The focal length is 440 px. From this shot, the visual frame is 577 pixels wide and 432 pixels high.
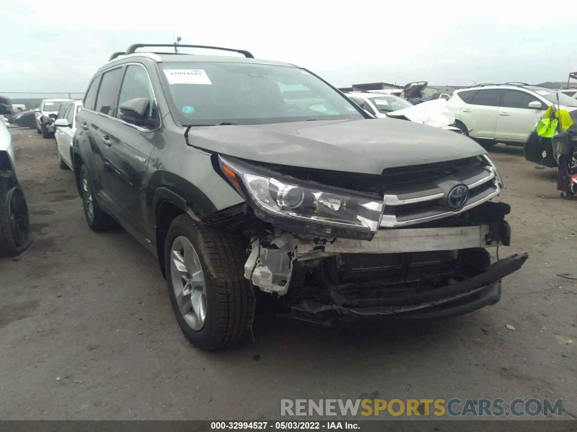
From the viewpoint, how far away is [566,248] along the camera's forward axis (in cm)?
443

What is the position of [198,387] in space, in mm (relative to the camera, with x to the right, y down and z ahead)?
(-496, 951, 2451)

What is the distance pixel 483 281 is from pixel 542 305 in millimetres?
1142

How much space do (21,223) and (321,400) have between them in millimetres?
3941

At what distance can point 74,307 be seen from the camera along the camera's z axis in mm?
3432

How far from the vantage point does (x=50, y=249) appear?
4742 mm

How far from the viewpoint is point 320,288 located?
92.1 inches

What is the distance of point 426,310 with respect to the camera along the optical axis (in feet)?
7.66

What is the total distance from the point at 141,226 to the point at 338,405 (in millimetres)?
1978

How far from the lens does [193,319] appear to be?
2771mm

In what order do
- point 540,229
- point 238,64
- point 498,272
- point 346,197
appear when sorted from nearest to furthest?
point 346,197
point 498,272
point 238,64
point 540,229

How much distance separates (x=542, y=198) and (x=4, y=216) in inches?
270

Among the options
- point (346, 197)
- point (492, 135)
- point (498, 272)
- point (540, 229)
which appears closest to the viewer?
point (346, 197)

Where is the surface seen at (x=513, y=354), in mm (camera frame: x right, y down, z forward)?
(1373, 845, 2703)

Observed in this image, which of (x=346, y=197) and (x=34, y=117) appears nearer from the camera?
(x=346, y=197)

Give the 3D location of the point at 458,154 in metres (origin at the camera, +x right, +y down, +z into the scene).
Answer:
(0.95, -0.35, 2.49)

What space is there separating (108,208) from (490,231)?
3.30 m

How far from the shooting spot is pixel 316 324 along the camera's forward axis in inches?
89.0

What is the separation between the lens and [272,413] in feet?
7.45

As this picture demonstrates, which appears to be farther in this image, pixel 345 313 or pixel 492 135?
pixel 492 135

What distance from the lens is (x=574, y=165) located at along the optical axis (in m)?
6.40

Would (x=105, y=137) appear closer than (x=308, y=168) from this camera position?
No

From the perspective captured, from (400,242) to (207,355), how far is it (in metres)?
1.37
